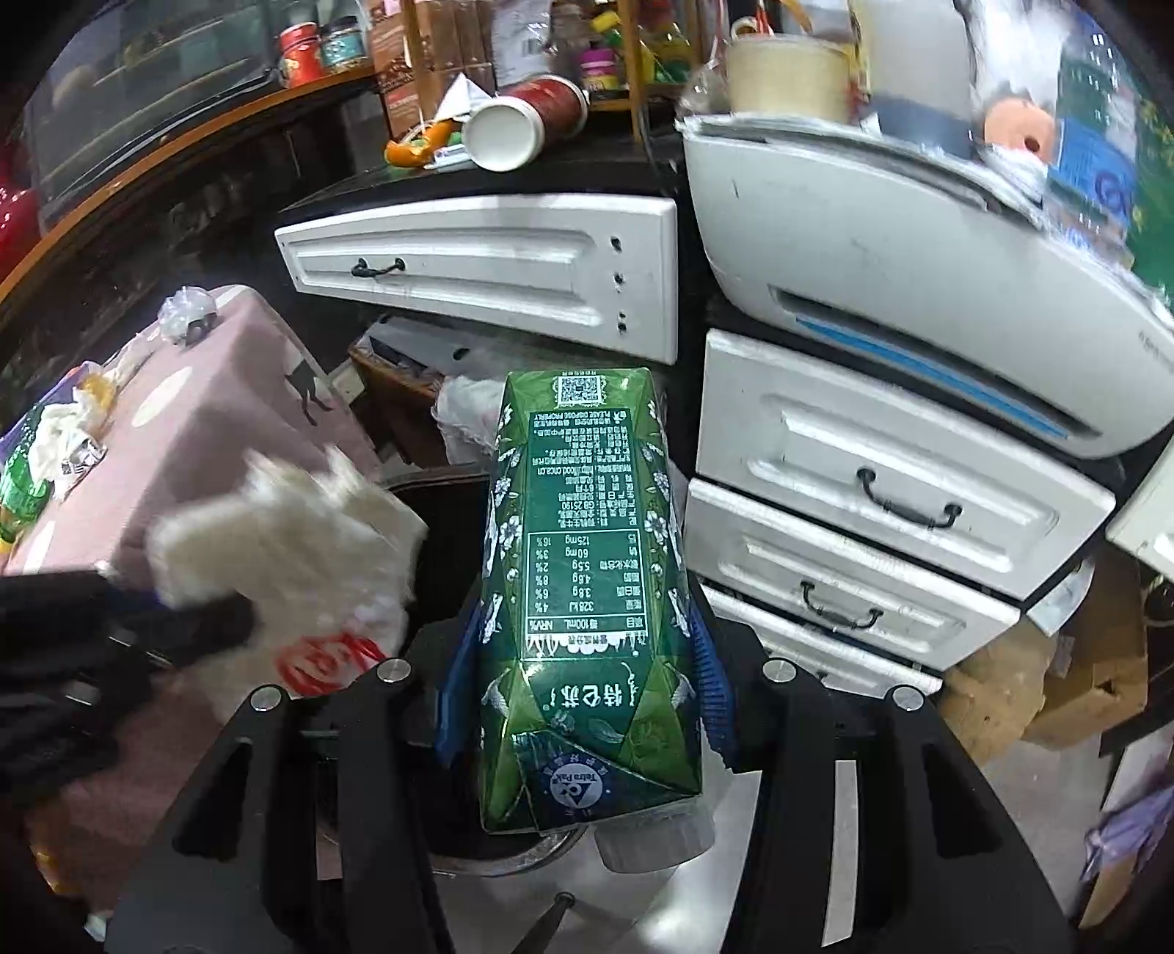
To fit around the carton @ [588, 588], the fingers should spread 0.047 metres.
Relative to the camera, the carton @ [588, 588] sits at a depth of 0.092 metres.
